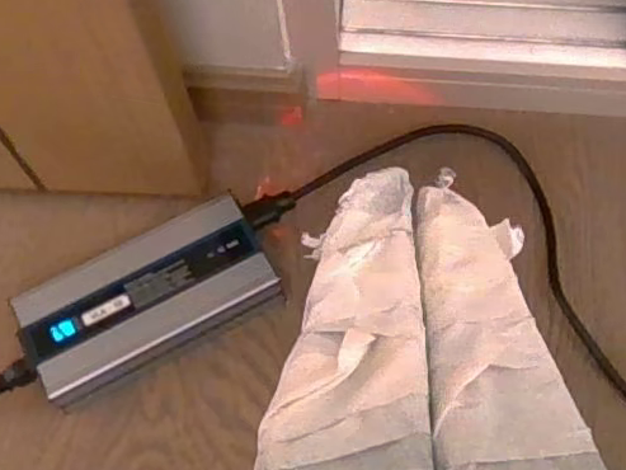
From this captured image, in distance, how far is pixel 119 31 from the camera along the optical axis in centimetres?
59.1

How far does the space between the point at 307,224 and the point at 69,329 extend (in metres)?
0.245

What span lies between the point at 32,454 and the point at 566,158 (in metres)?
0.591

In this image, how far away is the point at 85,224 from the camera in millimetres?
843

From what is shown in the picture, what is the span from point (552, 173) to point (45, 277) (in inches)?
20.48

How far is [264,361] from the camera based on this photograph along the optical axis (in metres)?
0.767

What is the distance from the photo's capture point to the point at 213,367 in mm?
771

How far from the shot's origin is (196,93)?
0.855 metres

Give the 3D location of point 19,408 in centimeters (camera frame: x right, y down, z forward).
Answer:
(-27.2, 16.1, 76.7)

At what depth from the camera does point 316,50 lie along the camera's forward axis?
812 millimetres

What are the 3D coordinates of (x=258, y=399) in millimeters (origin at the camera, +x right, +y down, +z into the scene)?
(-50, 150, 753)

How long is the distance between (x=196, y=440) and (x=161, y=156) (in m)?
0.259

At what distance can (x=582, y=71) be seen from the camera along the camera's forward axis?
2.651 ft

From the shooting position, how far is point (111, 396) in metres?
0.766

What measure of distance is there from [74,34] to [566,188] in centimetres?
49.4

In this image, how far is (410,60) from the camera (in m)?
0.823

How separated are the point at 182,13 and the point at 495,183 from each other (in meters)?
0.348

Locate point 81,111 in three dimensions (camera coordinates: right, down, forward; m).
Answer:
(-0.193, -0.103, 0.691)
